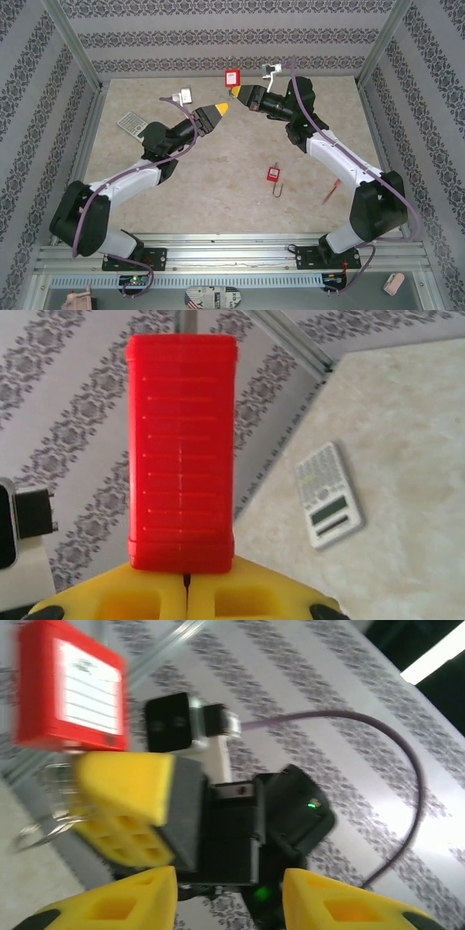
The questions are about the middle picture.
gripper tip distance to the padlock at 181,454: 1.4 in
